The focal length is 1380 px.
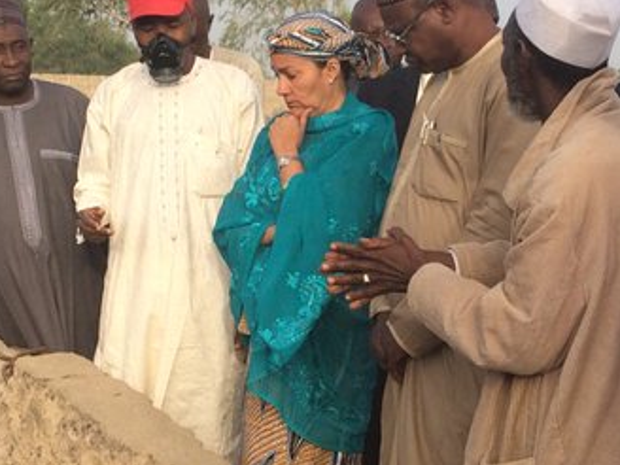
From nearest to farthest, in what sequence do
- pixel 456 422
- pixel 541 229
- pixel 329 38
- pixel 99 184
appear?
pixel 541 229 → pixel 456 422 → pixel 329 38 → pixel 99 184

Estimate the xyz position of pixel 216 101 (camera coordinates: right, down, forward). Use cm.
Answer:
(-27, -38, 405)

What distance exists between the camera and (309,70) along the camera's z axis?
3495 millimetres

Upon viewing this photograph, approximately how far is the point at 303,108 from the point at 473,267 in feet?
2.92

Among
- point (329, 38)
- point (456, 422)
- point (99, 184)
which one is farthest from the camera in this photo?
point (99, 184)

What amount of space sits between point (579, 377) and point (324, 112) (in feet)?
4.39

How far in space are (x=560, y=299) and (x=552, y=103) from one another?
0.43 meters

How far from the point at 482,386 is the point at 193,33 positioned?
1.89 meters

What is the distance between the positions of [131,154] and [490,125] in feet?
4.40

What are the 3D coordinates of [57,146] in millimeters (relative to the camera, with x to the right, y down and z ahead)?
(-788, -268, 4307)

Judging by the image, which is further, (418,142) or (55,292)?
(55,292)

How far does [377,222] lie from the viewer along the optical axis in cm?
347

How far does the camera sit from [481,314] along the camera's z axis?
246cm

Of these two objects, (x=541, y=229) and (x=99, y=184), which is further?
(x=99, y=184)

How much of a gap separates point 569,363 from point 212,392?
5.66 feet

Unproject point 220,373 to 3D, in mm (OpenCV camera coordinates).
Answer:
(-257, 404, 3949)

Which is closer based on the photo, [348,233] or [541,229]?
[541,229]

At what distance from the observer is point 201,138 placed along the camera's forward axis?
399 cm

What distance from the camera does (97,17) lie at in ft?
104

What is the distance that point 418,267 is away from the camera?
274cm

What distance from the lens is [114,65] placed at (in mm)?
33070

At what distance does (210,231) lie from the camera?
3.99 meters

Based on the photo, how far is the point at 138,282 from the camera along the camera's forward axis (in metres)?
4.00
